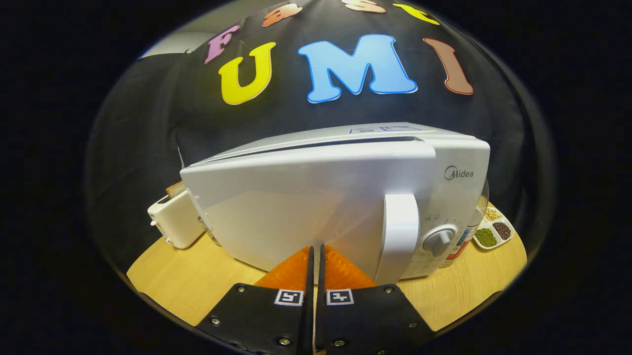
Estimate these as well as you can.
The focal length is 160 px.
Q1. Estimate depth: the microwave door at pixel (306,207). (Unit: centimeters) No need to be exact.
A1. 13 centimetres

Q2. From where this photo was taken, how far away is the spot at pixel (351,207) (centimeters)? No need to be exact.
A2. 12 centimetres

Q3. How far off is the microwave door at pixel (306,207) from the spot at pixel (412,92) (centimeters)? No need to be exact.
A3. 48 centimetres

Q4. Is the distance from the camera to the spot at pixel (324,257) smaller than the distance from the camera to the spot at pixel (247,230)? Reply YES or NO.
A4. YES

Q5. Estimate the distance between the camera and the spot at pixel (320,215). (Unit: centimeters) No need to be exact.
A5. 13 centimetres

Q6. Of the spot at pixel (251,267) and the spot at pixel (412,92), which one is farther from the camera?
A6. the spot at pixel (412,92)

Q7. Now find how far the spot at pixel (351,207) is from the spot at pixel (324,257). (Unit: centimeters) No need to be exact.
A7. 5 centimetres

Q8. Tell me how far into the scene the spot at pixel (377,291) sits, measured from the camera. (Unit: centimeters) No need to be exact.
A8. 6 centimetres

